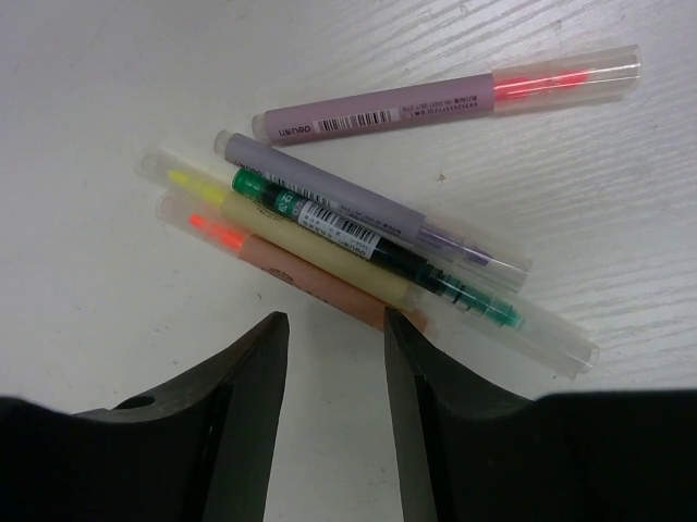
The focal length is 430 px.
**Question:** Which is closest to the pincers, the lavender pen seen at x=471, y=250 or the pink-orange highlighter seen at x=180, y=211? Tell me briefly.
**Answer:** The nearer one: the lavender pen.

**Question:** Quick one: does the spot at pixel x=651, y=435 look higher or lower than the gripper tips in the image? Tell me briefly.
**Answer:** In the image, the spot at pixel x=651, y=435 appears lower than the gripper tips.

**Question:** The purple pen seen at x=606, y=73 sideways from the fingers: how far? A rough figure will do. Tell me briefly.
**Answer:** Roughly 8 centimetres right for the purple pen seen at x=606, y=73.

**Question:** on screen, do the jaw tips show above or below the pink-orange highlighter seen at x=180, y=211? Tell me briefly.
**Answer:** The jaw tips appear below the pink-orange highlighter seen at x=180, y=211 in the photo.

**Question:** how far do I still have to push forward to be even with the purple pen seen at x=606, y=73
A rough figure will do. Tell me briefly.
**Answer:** 4 centimetres in the pointing direction.

